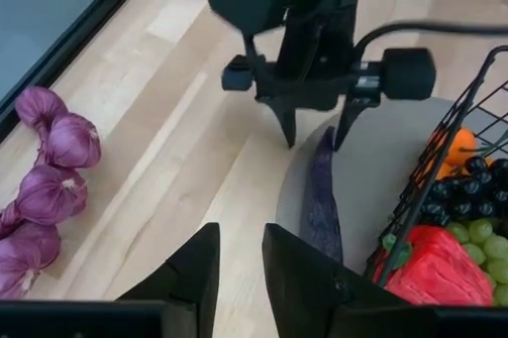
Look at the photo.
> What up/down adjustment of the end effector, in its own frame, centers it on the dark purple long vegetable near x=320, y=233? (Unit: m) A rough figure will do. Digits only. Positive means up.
-0.11
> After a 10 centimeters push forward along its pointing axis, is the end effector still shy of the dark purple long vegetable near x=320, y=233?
Yes.
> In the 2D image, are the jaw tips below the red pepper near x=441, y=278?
No.
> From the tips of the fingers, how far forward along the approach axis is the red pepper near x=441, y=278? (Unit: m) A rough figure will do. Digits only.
0.12
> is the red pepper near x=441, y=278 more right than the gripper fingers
Yes.
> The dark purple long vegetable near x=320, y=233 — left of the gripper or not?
No.
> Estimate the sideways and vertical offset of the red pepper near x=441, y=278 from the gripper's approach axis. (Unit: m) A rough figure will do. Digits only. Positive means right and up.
(0.17, -0.10)
